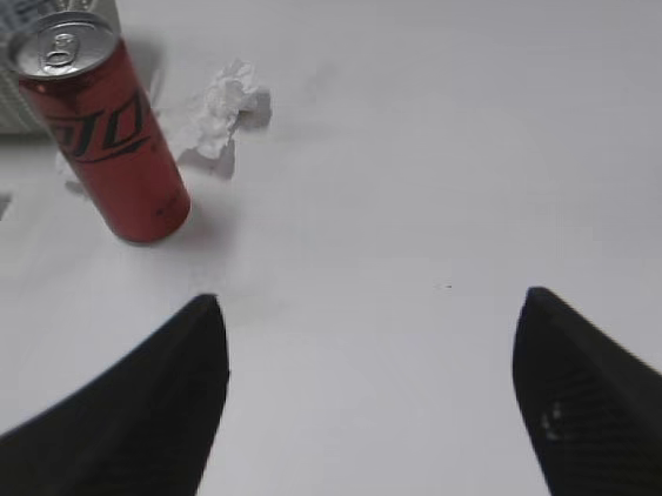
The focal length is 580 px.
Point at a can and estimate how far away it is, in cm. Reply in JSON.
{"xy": [72, 64], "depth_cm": 27.7}
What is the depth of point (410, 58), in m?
0.502
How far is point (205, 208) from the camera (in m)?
0.398
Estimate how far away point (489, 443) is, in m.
0.302
